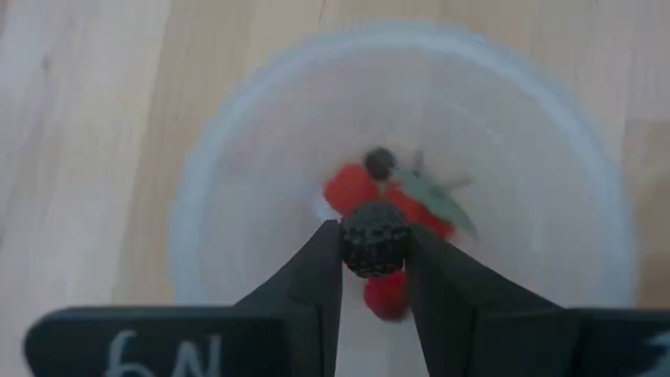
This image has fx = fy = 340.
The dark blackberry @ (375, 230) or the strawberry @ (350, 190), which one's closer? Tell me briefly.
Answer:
The dark blackberry, it seems.
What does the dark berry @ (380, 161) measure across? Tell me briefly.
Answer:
Around 1.5 centimeters across.
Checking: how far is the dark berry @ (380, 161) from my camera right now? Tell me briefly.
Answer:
Maybe 16.0 centimeters.
